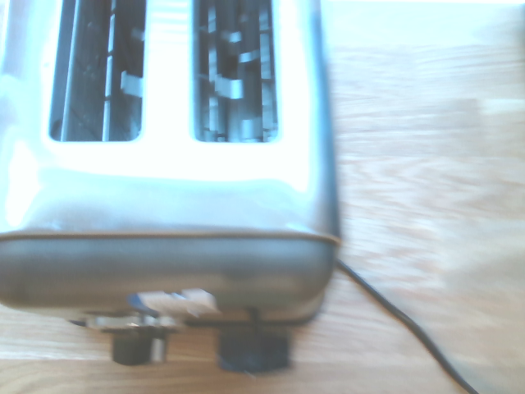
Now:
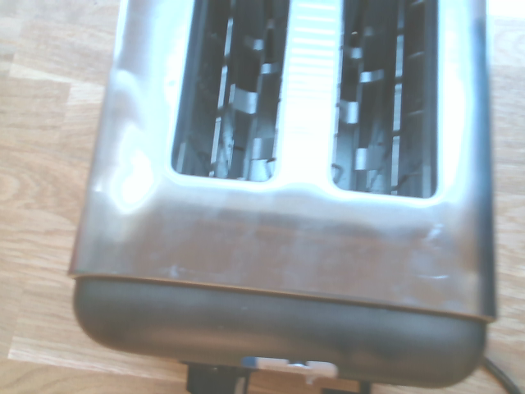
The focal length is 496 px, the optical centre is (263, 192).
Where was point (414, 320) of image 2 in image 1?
[268, 243]
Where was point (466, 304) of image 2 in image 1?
[310, 225]
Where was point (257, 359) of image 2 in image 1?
[140, 296]
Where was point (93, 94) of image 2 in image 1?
hidden
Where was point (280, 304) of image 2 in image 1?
[153, 242]
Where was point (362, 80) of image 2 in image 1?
[241, 60]
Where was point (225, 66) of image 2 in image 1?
[110, 55]
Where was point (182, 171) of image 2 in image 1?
[64, 140]
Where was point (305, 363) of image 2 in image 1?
[180, 292]
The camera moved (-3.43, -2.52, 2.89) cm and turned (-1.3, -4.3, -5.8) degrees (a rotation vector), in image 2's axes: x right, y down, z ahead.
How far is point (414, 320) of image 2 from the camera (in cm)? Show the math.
Match in image 1: (268, 243)
Lens distortion: small
With the camera's turn undone = (268, 243) rotated by (1.3, 4.3, 5.8) degrees = (301, 234)
Shift in x = 301 - 414 = -113 px
Pixels from centre = 301 - 263 = 38 px
Depth = (focal length * move right - pixels from centre * move ahead) / shift = (496 * (-3.43) - 38 * 2.89) / (-113) = (-1701.28 - 109.82) / (-113) = -1811.1 / (-113) = 16.0 cm
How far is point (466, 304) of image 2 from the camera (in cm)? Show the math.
Match in image 1: (310, 225)
Lens distortion: small
With the camera's turn undone = (310, 225) rotated by (1.3, 4.3, 5.8) degrees = (345, 221)
Shift in x = 345 - 466 = -121 px
Pixels from centre = 345 - 263 = 82 px
Depth = (focal length * move right - pixels from centre * move ahead) / shift = (496 * (-3.43) - 82 * 2.89) / (-121) = (-1701.28 - 236.98) / (-121) = -1938.26 / (-121) = 16.0 cm
